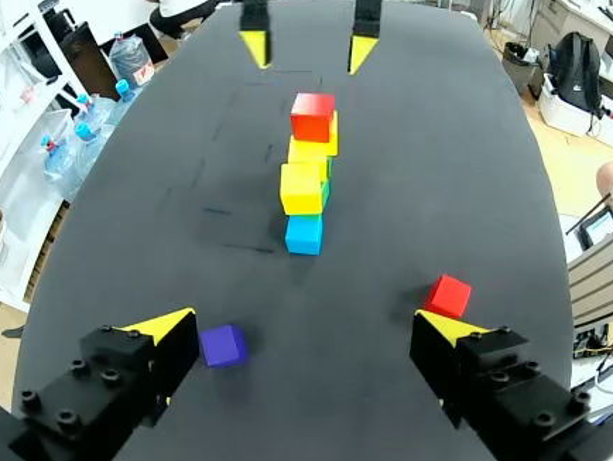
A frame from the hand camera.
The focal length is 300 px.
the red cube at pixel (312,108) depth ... 224 mm
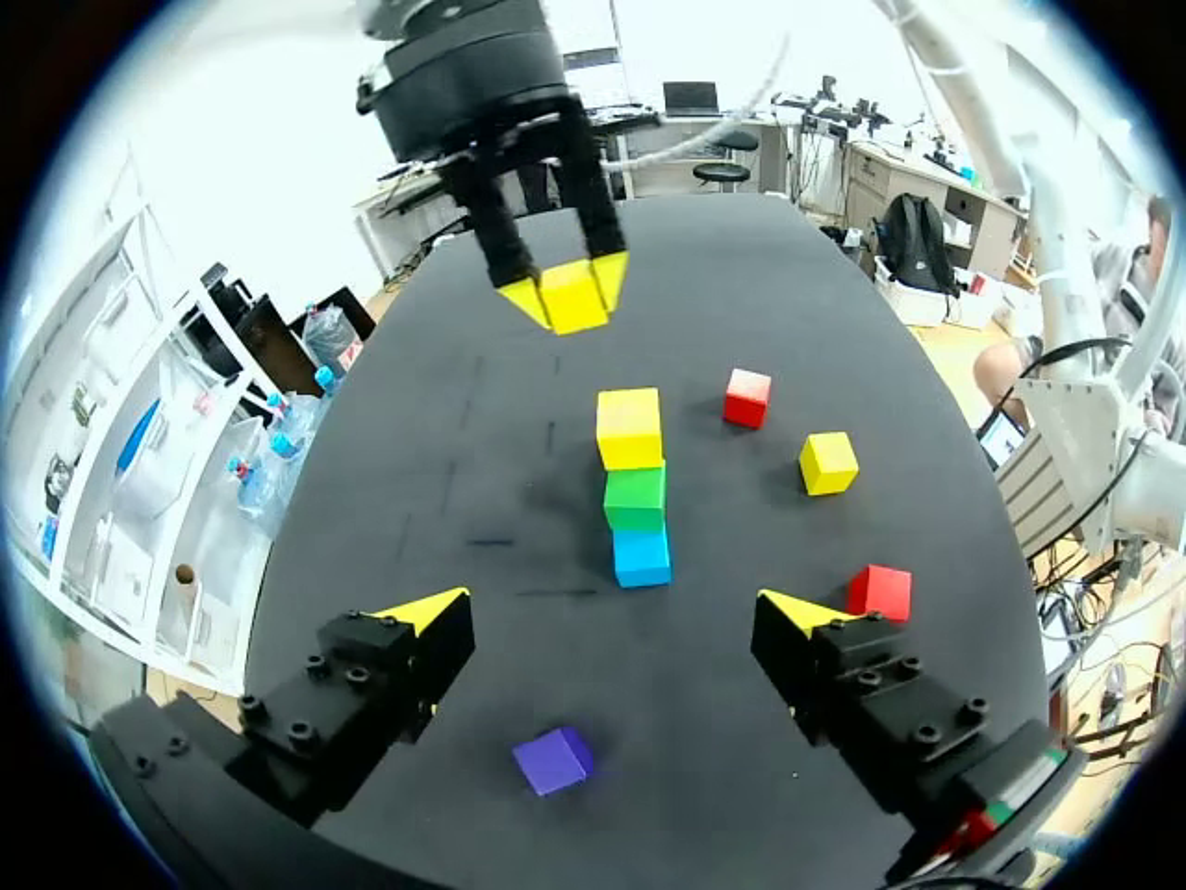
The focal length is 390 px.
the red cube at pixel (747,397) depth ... 260 mm
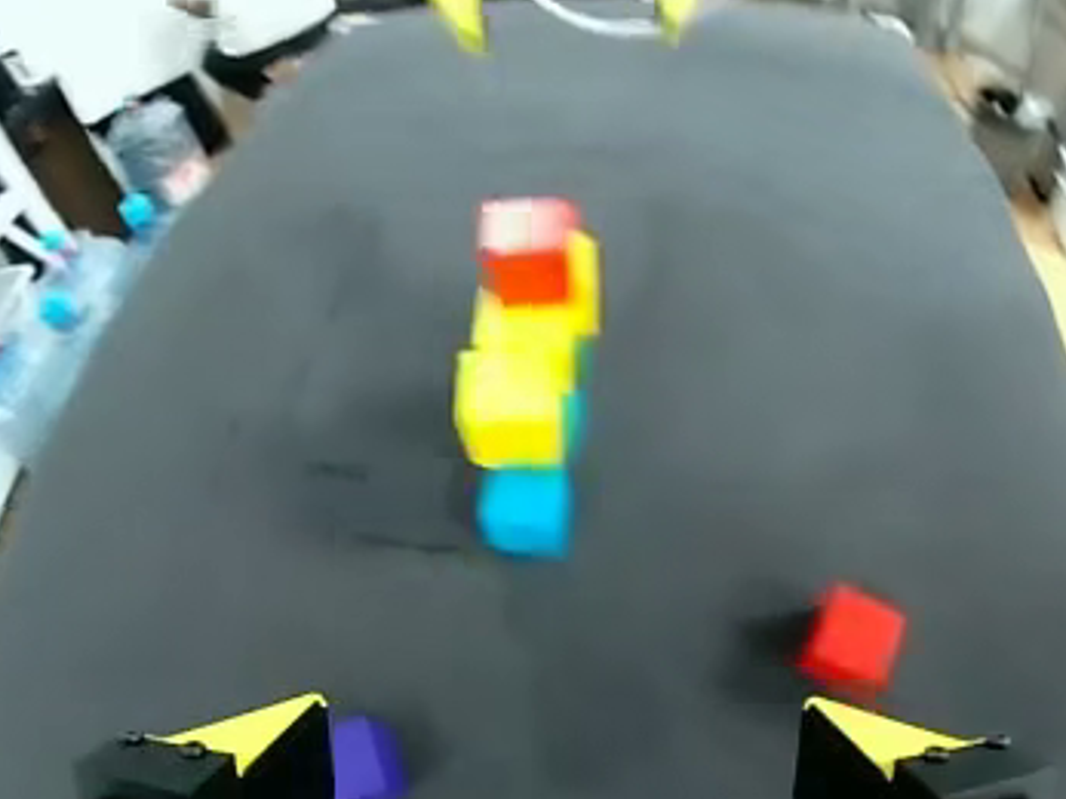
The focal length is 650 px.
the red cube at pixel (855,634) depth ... 223 mm
